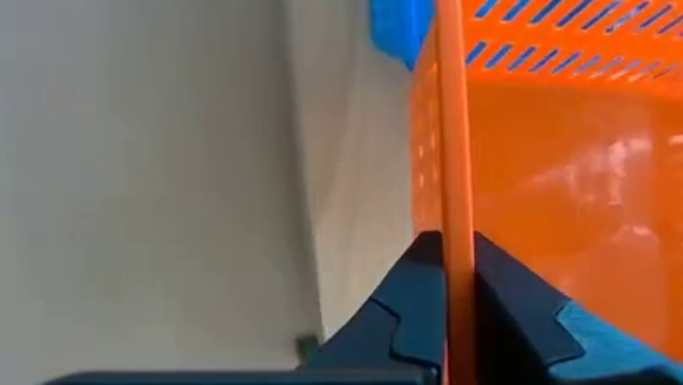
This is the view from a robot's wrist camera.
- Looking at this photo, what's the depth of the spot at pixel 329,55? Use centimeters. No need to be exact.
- Estimated at 26 centimeters.
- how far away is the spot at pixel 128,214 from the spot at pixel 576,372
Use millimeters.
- ~220 millimeters
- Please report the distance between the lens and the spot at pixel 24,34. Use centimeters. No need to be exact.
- Close to 22 centimeters.
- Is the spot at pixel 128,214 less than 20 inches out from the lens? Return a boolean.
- true
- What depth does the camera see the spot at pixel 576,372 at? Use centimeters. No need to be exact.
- Approximately 6 centimeters.
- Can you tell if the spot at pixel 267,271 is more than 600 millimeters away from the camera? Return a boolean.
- false
